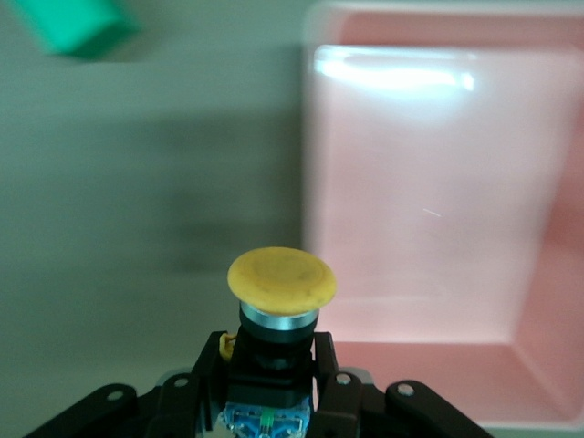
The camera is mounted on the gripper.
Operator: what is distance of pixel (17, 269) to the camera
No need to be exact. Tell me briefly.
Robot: In this image, the depth of pixel (17, 269) is roughly 37 centimetres.
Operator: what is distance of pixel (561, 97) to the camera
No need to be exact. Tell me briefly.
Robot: In this image, the depth of pixel (561, 97) is roughly 31 centimetres.
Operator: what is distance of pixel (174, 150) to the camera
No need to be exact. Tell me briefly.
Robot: In this image, the depth of pixel (174, 150) is roughly 33 centimetres.
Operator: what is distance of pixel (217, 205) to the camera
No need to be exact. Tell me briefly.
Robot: In this image, the depth of pixel (217, 205) is roughly 34 centimetres.
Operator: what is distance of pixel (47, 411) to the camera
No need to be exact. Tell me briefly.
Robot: In this image, the depth of pixel (47, 411) is roughly 44 centimetres.
